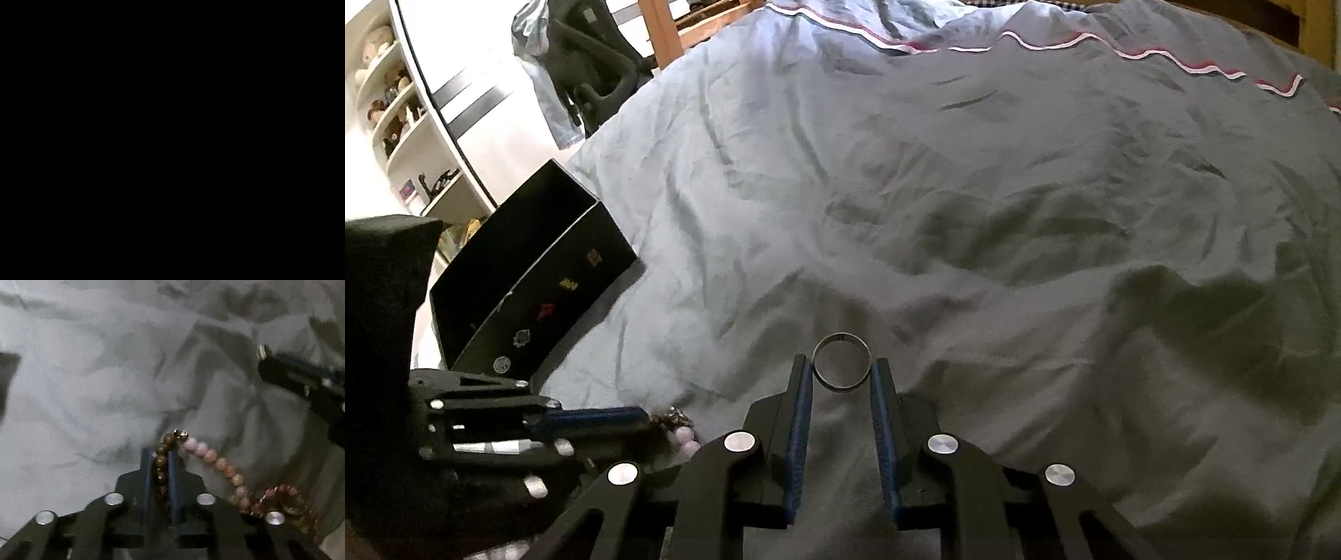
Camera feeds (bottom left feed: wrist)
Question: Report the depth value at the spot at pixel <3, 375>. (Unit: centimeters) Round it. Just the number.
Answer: 12

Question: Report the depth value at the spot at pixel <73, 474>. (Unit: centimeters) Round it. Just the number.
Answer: 11

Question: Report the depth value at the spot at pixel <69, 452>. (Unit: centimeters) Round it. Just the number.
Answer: 12

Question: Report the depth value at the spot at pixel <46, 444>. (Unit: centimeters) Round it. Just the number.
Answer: 11

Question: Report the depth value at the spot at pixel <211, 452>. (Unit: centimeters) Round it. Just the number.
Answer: 13

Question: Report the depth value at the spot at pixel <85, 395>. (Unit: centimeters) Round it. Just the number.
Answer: 13

